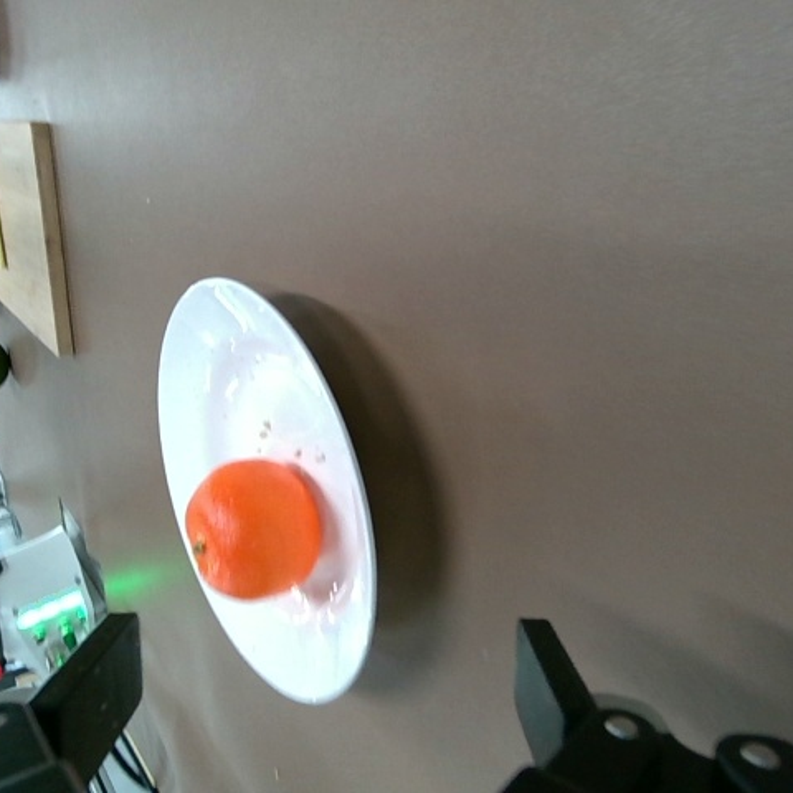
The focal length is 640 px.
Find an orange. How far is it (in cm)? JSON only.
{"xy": [251, 521], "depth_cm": 30.6}
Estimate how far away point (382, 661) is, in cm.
32.8
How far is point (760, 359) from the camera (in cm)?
16.4
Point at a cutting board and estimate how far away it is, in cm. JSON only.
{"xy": [32, 273], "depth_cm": 71.5}
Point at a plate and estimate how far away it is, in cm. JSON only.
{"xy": [245, 392], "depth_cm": 37.1}
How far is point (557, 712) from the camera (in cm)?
11.4
